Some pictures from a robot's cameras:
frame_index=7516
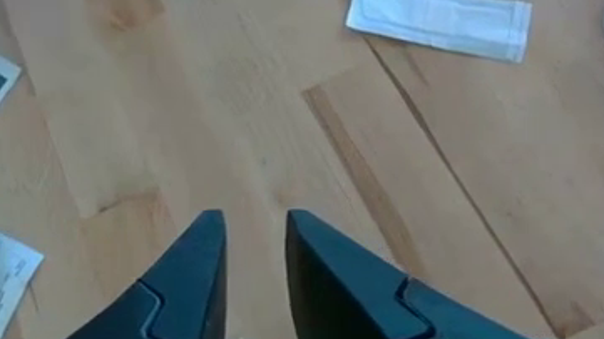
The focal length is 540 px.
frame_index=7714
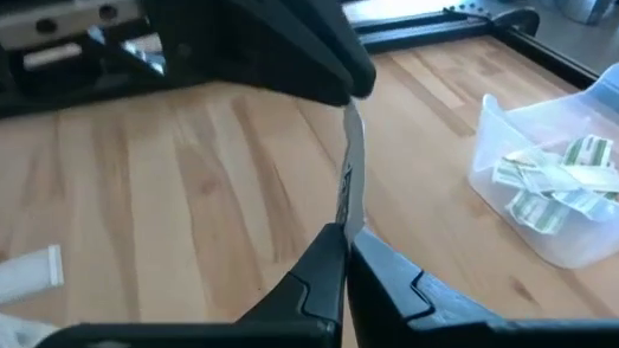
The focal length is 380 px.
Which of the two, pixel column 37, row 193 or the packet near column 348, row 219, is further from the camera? pixel column 37, row 193
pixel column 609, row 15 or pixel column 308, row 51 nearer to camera pixel column 308, row 51
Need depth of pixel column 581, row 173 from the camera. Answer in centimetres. roughly 34.5 cm
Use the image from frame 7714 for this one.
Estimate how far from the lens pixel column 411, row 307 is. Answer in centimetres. roughly 6.2 cm
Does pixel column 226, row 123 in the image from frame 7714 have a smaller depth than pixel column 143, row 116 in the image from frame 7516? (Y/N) N
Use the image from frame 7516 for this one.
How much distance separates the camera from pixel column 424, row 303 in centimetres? roughly 7.3 cm
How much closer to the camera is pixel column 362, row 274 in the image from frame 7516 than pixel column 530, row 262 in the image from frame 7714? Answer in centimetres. 21.3 cm
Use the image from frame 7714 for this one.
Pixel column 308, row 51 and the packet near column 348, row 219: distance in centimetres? roughly 5.4 cm
